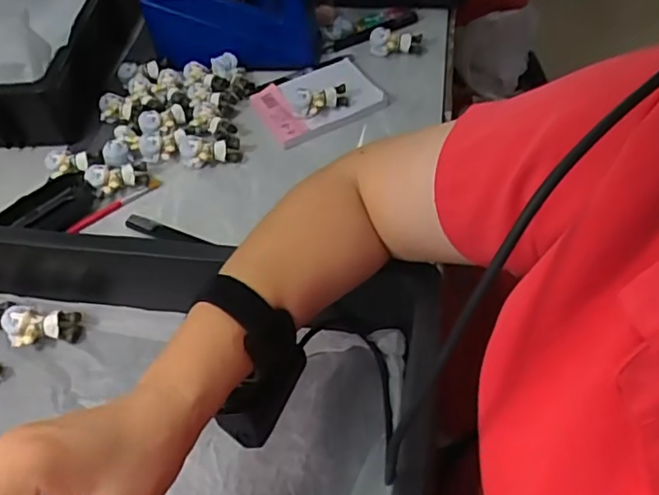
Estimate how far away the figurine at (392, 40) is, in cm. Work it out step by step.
Endpoints: (369, 40), (421, 48)
Actual size ~ 6.0 cm
Size in pixels = sqrt((421 - 369)**2 + (48 - 40)**2) = 53 px
Focal length ~ 580 px
Distance from the camera = focal length * actual size / size in pixels = 580 * 6.0 / 53 = 65.7 cm
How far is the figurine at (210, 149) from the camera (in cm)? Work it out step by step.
Endpoints: (178, 151), (242, 151)
Actual size ~ 6.7 cm
Size in pixels = 242 - 178 = 64 px
Distance from the camera = focal length * actual size / size in pixels = 580 * 6.7 / 64 = 60.7 cm
